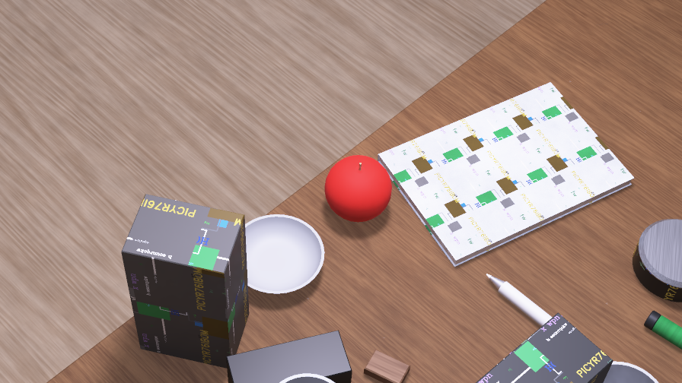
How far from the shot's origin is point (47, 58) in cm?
246.2

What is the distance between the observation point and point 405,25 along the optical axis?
8.400 ft

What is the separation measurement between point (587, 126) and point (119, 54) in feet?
4.593

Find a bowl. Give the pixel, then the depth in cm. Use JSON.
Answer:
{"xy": [282, 254], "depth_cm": 120.1}

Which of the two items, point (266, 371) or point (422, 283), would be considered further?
point (422, 283)

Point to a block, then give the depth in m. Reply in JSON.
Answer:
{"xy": [386, 368], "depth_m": 1.118}

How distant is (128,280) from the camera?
103.4cm

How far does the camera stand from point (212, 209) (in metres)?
1.027

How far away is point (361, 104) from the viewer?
2419mm

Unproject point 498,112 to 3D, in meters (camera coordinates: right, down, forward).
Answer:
(0.176, -0.088, 1.315)

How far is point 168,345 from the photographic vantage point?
111.3 centimetres

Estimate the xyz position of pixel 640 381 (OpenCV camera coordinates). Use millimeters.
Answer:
(269, 171, 1057)

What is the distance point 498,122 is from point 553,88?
0.283ft

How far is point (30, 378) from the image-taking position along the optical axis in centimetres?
201.6

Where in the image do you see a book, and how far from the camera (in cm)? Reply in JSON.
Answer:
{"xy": [503, 172], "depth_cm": 126.4}

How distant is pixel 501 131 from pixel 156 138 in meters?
1.178

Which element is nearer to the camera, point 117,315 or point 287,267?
point 287,267

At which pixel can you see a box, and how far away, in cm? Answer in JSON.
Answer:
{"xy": [187, 280], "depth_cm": 101.0}

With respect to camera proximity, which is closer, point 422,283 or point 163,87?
point 422,283

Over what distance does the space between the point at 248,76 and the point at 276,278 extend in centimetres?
131.8

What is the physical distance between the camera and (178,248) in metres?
1.002
